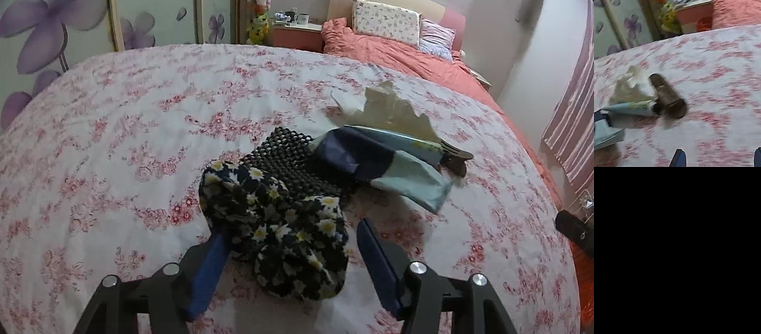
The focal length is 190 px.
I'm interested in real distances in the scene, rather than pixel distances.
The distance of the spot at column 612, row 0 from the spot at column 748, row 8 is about 4 feet.
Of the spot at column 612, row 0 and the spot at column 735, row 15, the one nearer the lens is the spot at column 735, row 15.
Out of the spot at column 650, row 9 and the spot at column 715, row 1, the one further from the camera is the spot at column 650, row 9.
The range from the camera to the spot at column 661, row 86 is 1 foot.
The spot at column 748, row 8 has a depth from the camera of 4 feet.
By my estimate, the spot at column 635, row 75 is 1 foot from the camera.
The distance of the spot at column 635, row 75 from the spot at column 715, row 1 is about 5 feet.
